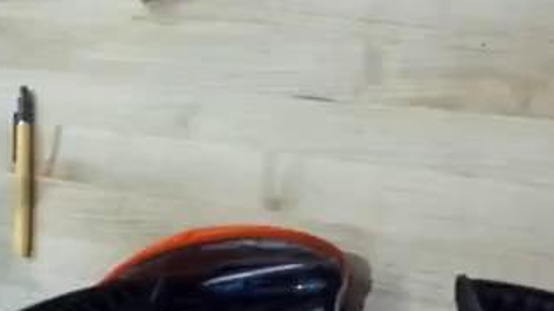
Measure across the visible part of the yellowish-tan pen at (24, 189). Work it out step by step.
Real size ≈ 14.6 cm
Edges: (24, 87), (24, 256)
Size in the image = 256 - 87 = 169 px
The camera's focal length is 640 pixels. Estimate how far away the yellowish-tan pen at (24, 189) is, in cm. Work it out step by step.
Distance = focal length · real size / size in the image = 640 · 14.6 / 169 = 55.3 cm
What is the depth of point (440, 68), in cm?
45.3
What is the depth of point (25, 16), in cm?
56.8
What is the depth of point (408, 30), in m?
0.466
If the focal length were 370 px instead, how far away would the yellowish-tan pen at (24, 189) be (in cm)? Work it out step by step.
Distance = focal length · real size / size in the image = 370 · 14.6 / 169 = 32.0 cm
